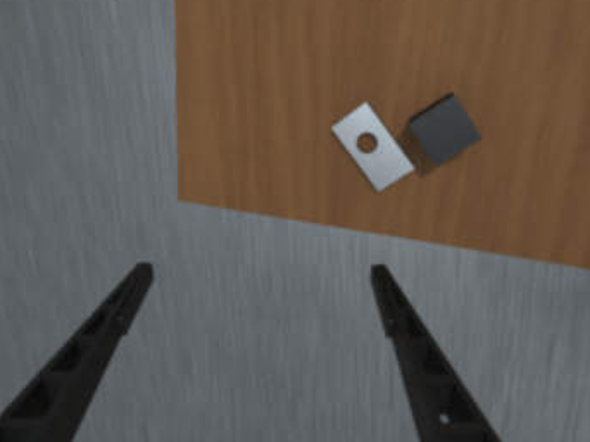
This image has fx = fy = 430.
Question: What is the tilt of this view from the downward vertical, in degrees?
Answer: 26 degrees

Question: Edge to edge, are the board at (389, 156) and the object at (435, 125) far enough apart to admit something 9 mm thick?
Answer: yep

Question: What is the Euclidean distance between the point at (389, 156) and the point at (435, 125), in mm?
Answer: 51 mm

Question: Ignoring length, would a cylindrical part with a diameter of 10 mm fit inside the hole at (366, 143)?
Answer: yep

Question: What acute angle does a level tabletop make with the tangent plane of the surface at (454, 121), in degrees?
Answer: 0 degrees

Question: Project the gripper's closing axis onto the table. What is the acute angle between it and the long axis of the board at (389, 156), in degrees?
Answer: 51 degrees

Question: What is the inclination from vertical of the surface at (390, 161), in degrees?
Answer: 90 degrees

